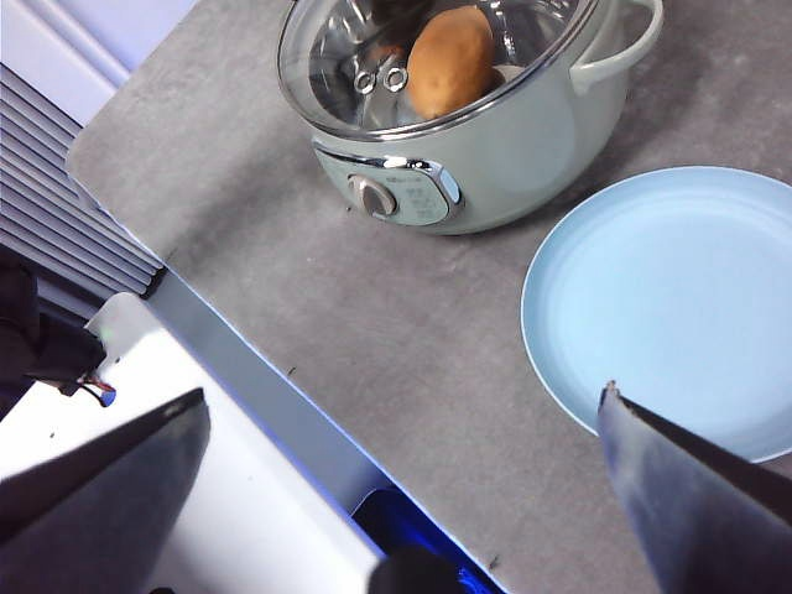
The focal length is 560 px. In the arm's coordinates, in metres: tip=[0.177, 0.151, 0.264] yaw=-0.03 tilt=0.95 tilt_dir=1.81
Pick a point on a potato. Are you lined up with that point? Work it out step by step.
Potato: pixel (451, 61)
Spot straight below the gripper: (542, 538)
Error right in the picture ≈ -0.016 m
Error up in the picture ≈ 0.306 m
Picture right, in the arm's axes = (cos(yaw), sin(yaw)) = (cos(-0.03), sin(-0.03)) = (1.000, -0.030)
Picture up, in the arm's axes = (-sin(yaw), cos(yaw)) = (0.030, 1.000)
Move = error right × picture right + error up × picture up = -0.016 × (1.000, -0.030) + 0.306 × (0.030, 1.000) = (-0.007, 0.306) m
Target = tip + move = (0.177, 0.151) + (-0.007, 0.306) = (0.170, 0.457) m
Distance to move = √((-0.007)² + 0.306²) = 0.306 m
Lined up (within 0.02 m)? 0.306 ≥ 0.02, so no
